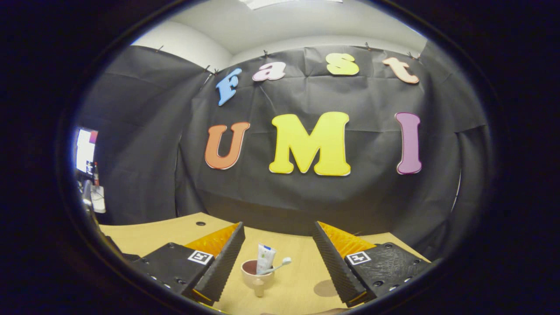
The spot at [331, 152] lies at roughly 572 mm from the camera.
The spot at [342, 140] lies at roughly 557 mm from the camera.
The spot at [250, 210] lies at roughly 663 mm from the camera.
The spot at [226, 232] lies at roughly 114 mm from the camera.
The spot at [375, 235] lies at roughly 502 mm from the camera.
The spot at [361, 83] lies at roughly 549 mm from the camera.
